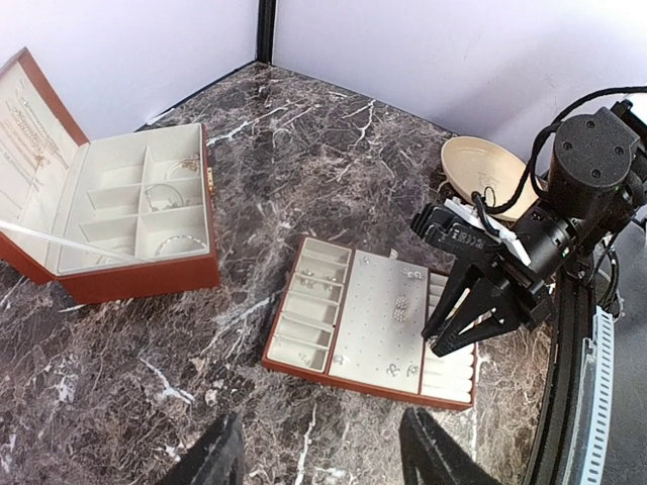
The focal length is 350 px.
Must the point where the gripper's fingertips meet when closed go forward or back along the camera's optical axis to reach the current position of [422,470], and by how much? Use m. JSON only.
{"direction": "back", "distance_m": 0.028}

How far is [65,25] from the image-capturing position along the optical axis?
321 millimetres

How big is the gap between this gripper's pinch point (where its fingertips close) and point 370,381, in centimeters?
22.6

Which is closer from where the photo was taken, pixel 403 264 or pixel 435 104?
pixel 403 264

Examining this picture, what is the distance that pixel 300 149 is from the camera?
0.53 m

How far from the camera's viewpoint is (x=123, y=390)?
28.3 cm

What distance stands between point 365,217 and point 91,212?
366 mm

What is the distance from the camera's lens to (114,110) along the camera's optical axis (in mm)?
488

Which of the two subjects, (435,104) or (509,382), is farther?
(435,104)

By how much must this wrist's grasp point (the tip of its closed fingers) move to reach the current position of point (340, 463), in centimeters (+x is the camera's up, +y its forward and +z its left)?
(-14.4, 17.8, -2.0)

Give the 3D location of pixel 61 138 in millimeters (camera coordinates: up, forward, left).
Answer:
(138, 359, 334)

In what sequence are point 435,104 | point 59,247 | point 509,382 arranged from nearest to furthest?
point 59,247, point 509,382, point 435,104

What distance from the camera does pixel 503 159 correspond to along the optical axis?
562 mm

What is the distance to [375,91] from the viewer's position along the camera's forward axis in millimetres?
730

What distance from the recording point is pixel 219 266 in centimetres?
38.5

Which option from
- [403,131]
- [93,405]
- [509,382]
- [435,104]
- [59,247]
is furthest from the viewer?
[435,104]

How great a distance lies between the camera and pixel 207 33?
0.58 meters

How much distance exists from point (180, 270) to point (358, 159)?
32.7 cm

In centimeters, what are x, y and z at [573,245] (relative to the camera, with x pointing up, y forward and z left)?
(-0.1, 23.5, -21.6)

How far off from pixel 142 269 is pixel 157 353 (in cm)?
8.5

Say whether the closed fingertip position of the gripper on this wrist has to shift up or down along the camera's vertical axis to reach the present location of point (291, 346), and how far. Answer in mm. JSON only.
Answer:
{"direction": "down", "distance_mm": 42}

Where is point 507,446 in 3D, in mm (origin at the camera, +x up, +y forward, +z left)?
(-213, 284, -204)

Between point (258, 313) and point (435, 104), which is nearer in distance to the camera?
point (258, 313)

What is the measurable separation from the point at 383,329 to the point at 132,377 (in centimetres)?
25.5

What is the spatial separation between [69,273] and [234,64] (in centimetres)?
61.7

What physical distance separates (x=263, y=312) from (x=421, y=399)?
182 mm

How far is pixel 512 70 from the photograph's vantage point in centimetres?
53.9
